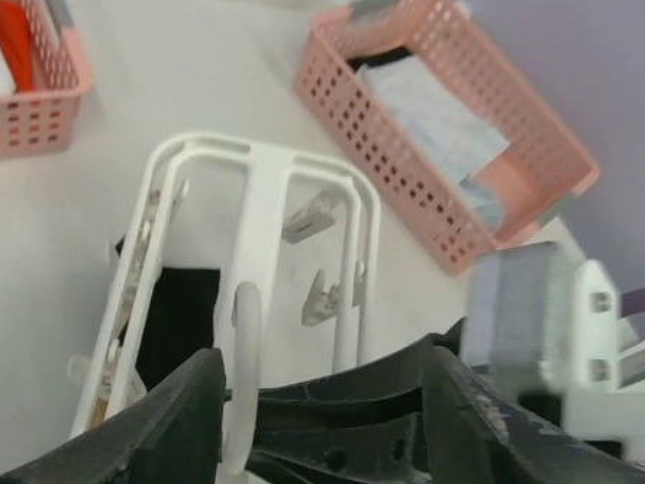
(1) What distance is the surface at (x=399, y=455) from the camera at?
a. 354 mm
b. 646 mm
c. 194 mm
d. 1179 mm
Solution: c
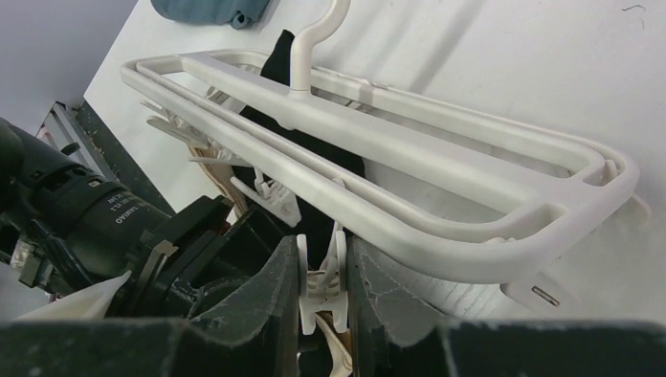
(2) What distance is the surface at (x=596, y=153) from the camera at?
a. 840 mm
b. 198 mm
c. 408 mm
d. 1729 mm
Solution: b
